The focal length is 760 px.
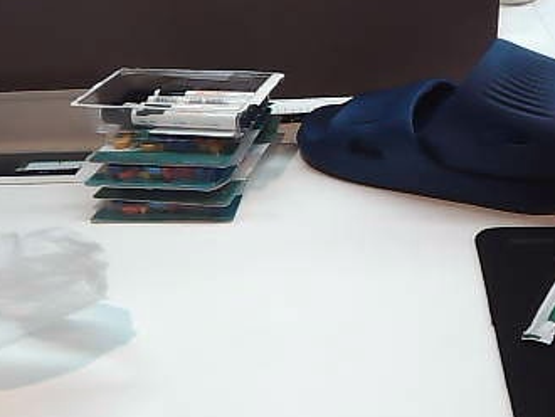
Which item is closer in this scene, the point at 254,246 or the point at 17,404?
the point at 17,404

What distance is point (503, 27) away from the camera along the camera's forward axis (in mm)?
1069

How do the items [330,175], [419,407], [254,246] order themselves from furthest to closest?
1. [330,175]
2. [254,246]
3. [419,407]

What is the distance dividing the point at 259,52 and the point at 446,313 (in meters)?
0.41

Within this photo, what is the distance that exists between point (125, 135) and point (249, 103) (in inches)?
5.03

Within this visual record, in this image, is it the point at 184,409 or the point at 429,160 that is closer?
the point at 184,409

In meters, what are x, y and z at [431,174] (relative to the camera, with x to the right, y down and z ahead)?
(0.131, -0.029, 0.648)

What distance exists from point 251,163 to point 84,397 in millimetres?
309

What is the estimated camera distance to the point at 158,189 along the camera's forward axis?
681 mm

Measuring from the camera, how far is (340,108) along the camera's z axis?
0.76 meters

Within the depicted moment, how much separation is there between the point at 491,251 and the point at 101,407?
0.30 m

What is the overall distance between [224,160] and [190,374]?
0.24 m

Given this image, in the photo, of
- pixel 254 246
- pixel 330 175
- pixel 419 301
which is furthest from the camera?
pixel 330 175

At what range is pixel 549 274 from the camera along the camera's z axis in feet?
1.76

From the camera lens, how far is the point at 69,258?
46.5 centimetres

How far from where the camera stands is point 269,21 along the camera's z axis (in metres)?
0.80

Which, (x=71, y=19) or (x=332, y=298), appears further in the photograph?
(x=71, y=19)

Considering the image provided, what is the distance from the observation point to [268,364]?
490 millimetres

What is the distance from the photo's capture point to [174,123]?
69.6cm

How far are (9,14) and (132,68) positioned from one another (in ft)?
0.45

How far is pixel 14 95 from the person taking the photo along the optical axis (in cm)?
84.2

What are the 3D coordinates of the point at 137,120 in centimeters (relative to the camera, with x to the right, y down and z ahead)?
(-12.8, -8.0, 70.8)

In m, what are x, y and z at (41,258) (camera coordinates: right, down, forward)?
(-0.140, 0.030, 0.455)
